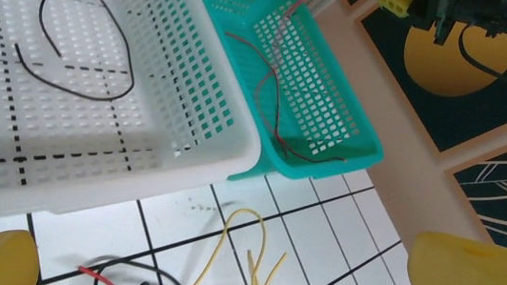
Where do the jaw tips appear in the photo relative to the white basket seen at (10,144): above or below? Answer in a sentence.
The jaw tips appear below the white basket seen at (10,144) in the photo.
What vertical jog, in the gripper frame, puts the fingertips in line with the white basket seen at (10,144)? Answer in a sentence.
Go 8.7 cm down.
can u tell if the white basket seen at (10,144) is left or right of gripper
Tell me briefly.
The white basket? left.
